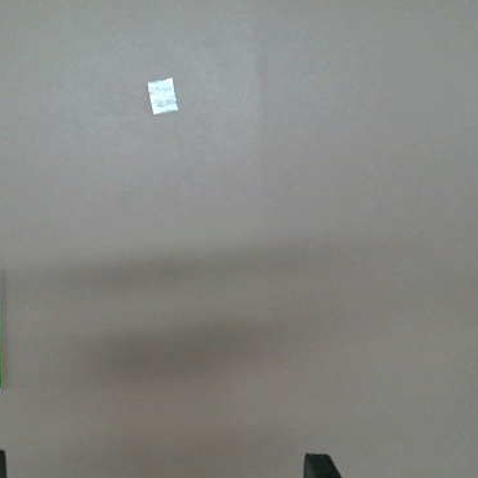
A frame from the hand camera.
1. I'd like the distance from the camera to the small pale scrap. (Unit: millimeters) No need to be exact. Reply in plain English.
Around 475 mm.
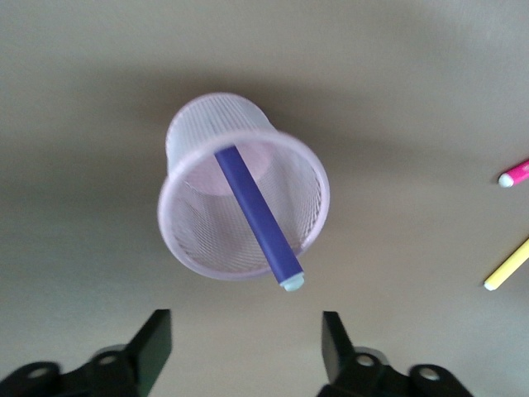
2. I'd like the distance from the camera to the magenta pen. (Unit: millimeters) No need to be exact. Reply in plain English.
Around 340 mm.
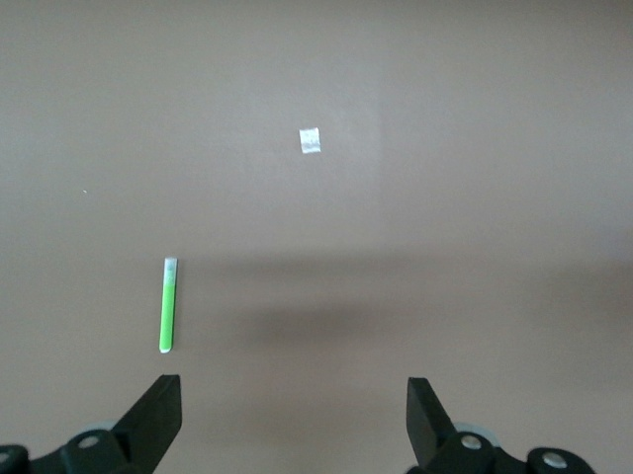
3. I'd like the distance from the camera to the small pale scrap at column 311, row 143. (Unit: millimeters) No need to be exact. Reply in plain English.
Around 498 mm.
